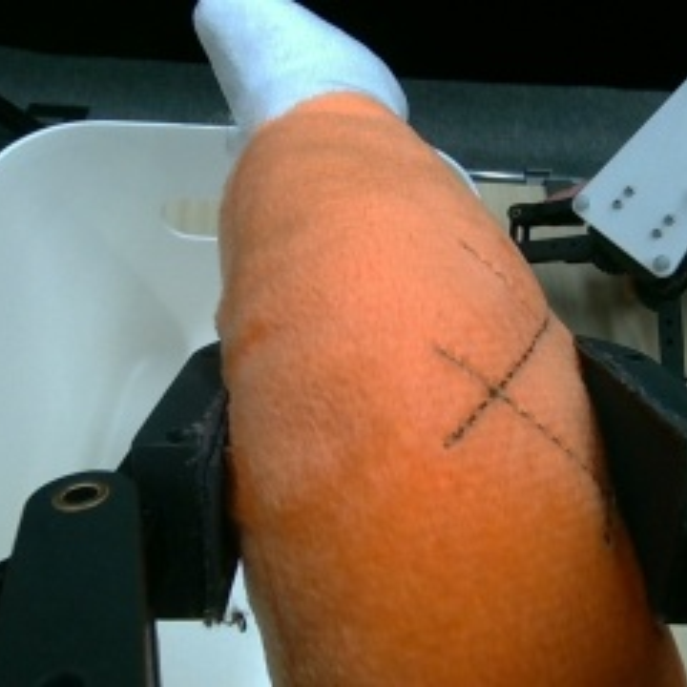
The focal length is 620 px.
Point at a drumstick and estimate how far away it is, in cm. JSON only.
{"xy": [399, 402], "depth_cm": 7.1}
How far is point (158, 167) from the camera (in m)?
0.26
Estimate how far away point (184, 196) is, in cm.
26.9
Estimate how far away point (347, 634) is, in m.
0.07
